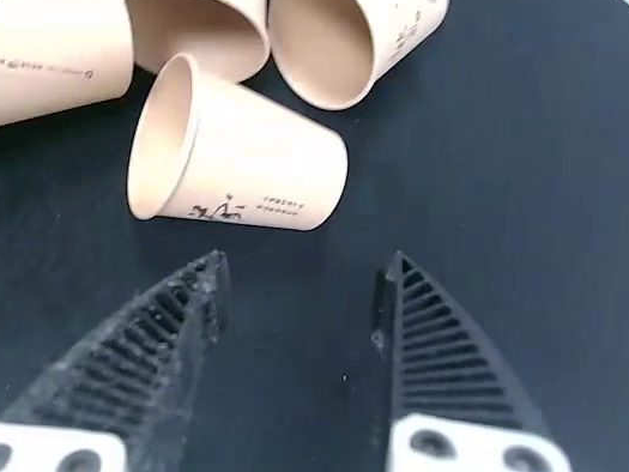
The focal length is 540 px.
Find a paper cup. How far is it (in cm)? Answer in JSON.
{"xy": [221, 153], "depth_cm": 20.8}
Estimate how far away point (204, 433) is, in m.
0.257
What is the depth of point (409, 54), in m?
0.335
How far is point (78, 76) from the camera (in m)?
0.219
